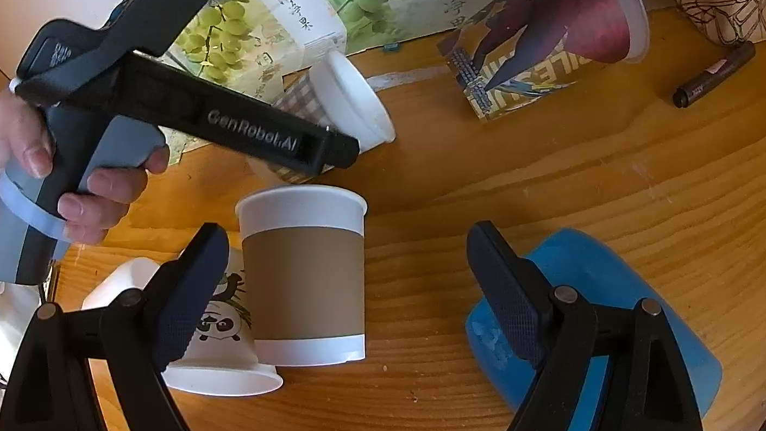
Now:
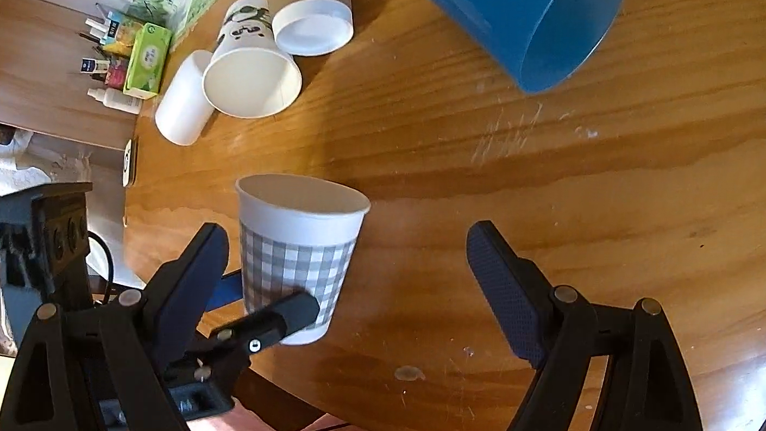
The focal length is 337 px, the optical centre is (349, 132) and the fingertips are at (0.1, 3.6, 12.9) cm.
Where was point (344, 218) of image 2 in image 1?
out of view
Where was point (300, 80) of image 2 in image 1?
[281, 386]
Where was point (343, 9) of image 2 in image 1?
[354, 341]
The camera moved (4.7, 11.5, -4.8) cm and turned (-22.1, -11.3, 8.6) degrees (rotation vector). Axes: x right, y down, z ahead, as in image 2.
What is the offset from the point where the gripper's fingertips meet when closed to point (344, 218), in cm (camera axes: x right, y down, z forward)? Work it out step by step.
Match in image 1: out of view, so can't triangulate
Depth ≈ 14.8 cm
Right of the camera = (x - centre x) × depth / focal length = (344 - 349) × 14.8 / 337 = -0.2 cm
Down from the camera = (y - centre y) × depth / focal length = (218 - 132) × 14.8 / 337 = 3.8 cm
Offset = (right, down, depth) - fingertips = (-0.2, 3.8, 14.8) - (0.1, 3.6, 12.9) = (-0.3, 0.2, 1.9) cm
Between the fingers? no
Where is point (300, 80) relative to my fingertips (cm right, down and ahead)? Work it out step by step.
Match in image 1: (281, 386)
Lens distortion: too large to triangulate
Depth ≈ 24.1 cm
Right of the camera = (x - centre x) × depth / focal length = (300 - 349) × 24.1 / 337 = -3.5 cm
Down from the camera = (y - centre y) × depth / focal length = (80 - 132) × 24.1 / 337 = -3.7 cm
Offset = (right, down, depth) - fingertips = (-3.5, -3.7, 24.1) - (0.1, 3.6, 12.9) = (-3.6, -7.3, 11.2) cm
Between the fingers? no
